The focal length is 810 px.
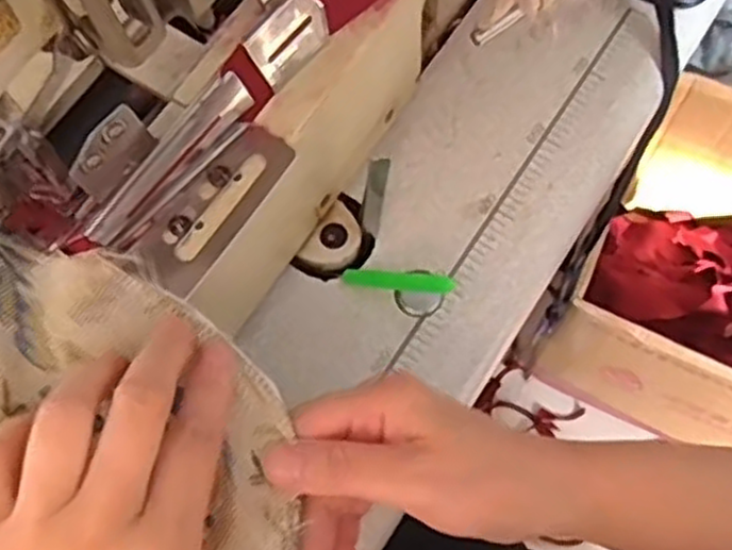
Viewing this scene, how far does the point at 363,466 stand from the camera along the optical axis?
29.7 cm

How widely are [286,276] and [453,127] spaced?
123mm

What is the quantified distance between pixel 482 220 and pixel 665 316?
62.6cm

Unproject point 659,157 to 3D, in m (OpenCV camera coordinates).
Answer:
(0.381, -0.151, 1.031)

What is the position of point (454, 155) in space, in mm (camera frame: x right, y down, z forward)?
(49, -64, 437)

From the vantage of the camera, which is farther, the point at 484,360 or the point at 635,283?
the point at 635,283

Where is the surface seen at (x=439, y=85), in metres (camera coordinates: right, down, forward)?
(0.042, -0.105, 0.449)

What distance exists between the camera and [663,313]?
0.966 meters

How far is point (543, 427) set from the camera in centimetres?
108.4

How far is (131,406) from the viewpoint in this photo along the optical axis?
251 millimetres

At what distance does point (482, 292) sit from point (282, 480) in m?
0.155

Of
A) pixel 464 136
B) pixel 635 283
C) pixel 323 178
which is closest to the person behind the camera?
pixel 323 178

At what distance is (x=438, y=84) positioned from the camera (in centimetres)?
44.9

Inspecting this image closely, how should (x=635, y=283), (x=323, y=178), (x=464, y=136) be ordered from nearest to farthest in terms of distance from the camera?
1. (x=323, y=178)
2. (x=464, y=136)
3. (x=635, y=283)

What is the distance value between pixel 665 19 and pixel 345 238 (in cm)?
21.3

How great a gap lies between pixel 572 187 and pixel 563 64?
0.250 ft

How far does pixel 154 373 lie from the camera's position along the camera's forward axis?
0.263 meters

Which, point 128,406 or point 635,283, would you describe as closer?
point 128,406

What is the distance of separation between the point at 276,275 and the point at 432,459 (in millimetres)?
150

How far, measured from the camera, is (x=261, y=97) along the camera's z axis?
12.91 inches

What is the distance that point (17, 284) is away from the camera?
30.9cm

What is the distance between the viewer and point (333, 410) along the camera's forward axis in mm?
311
